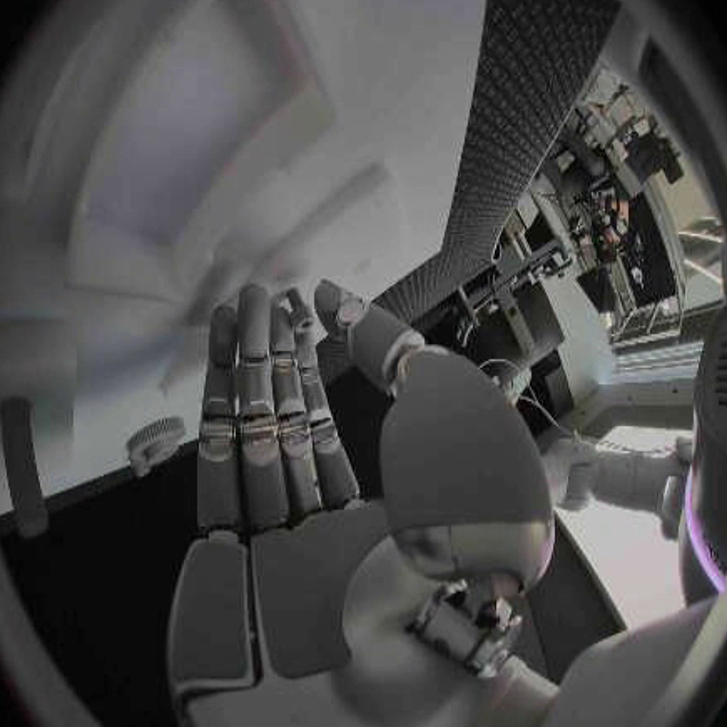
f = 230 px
<question>Tell me which of the point at 562,391 and the point at 373,226 sits nearer to the lens.
Options: the point at 373,226 | the point at 562,391</question>
<answer>the point at 373,226</answer>
<question>depth from camera for the point at 223,214
Options: 3 centimeters | 6 centimeters</question>
<answer>6 centimeters</answer>
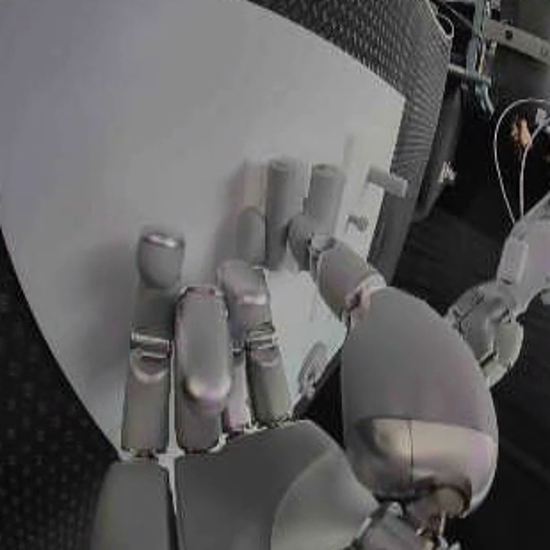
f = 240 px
<question>Tell me which of the point at 152,114 and the point at 235,186 sits nearer to the lens.
Options: the point at 235,186 | the point at 152,114</question>
<answer>the point at 152,114</answer>
<question>depth from camera for the point at 153,196
Options: 10 centimeters | 6 centimeters</question>
<answer>10 centimeters</answer>
